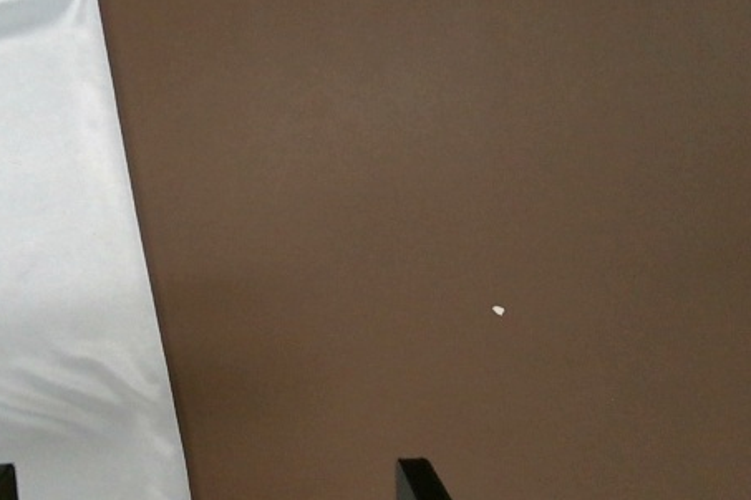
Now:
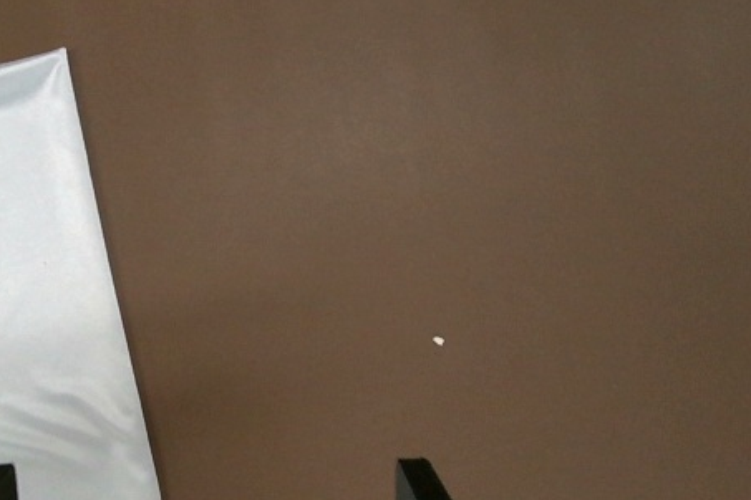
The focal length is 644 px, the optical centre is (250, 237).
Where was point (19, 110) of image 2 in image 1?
[39, 39]
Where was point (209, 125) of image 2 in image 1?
[253, 62]
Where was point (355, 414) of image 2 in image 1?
[404, 389]
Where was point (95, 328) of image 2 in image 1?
[119, 287]
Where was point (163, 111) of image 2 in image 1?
[201, 45]
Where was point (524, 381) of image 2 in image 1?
[592, 358]
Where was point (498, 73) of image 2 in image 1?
[580, 13]
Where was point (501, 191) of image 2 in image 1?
[577, 147]
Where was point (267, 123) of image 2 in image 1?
[318, 62]
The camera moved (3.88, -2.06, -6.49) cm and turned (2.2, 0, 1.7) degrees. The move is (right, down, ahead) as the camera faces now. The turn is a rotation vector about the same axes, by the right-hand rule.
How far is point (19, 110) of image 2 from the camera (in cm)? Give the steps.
Same point in image 1: (39, 39)
Lens distortion: small
With the camera's turn undone = (39, 39) rotated by (-2.2, 0, -1.7) degrees = (36, 72)
Parallax in y = 72 - 110 = -38 px
Pixels from centre = 72 - 237 = -165 px
Depth = (focal length * move down - pixels from centre * move ahead) / parallax = (644 * (-2.06) - (-165) * (-6.49)) / (-38) = (-1326.64 - 1070.85) / (-38) = -2397.49 / (-38) = 63.1 cm
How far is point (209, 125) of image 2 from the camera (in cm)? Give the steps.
Same point in image 1: (253, 62)
Lens distortion: small
With the camera's turn undone = (253, 62) rotated by (-2.2, 0, -1.7) degrees = (248, 88)
Parallax in x = 248 - 209 = 39 px
Pixels from centre = 248 - 250 = -2 px
Depth = (focal length * move right - pixels from centre * move ahead) / parallax = (644 * 3.88 - (-2) * (-6.49)) / 39 = (2498.72 - 12.98) / 39 = 2485.74 / 39 = 63.7 cm
